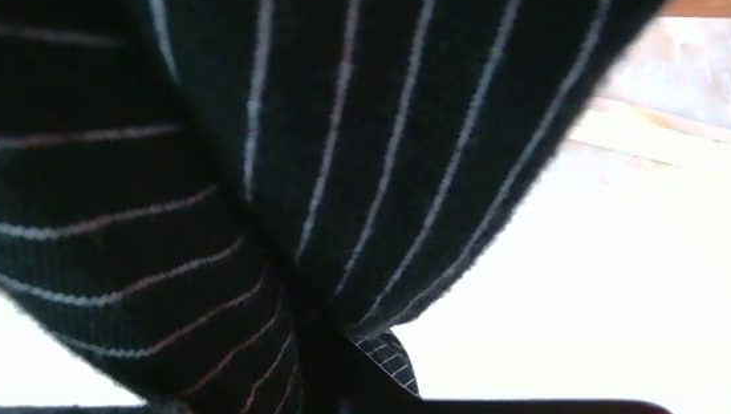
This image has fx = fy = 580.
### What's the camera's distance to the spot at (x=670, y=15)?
35.3 centimetres

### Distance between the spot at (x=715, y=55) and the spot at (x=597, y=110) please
9.3 centimetres

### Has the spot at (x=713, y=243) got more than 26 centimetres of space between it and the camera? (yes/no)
yes

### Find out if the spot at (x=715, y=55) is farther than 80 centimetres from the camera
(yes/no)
no

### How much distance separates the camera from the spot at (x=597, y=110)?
32.1 centimetres

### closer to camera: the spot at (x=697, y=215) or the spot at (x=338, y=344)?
the spot at (x=338, y=344)

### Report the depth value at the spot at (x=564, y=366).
33.3 centimetres

